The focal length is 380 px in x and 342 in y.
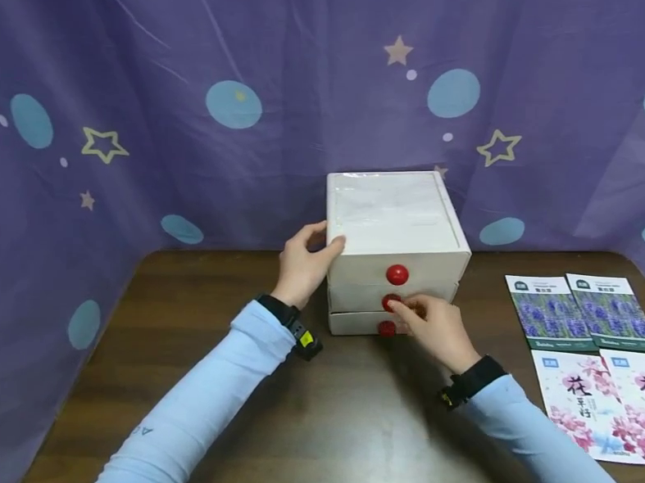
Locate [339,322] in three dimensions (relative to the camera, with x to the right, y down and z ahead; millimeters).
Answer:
(28, 142, 603)

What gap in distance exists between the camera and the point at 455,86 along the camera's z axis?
524 mm

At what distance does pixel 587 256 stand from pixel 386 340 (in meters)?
0.487

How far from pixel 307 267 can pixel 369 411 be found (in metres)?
0.268

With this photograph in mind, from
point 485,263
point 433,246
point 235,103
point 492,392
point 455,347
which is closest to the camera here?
point 492,392

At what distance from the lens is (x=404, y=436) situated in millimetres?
515

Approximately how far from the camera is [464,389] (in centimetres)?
42.5

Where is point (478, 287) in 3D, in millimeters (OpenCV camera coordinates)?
(297, 98, 708)

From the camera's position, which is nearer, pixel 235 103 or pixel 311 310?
pixel 235 103

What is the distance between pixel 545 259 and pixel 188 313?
2.312 feet

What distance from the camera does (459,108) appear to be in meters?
0.543

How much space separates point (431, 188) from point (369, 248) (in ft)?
0.568

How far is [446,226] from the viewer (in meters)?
0.521

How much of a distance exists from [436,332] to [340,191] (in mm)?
274

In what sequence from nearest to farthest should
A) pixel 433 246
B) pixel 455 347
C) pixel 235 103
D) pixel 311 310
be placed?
pixel 455 347 < pixel 433 246 < pixel 235 103 < pixel 311 310

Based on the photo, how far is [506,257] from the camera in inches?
30.20

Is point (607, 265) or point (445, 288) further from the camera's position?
point (607, 265)

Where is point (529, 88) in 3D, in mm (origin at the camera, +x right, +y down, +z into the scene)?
(281, -231, 515)

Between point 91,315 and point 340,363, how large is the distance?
1.332 ft

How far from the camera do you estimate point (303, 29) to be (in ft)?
1.533

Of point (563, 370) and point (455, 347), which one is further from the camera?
point (563, 370)

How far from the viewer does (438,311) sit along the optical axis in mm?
477

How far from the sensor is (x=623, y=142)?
58.0 centimetres
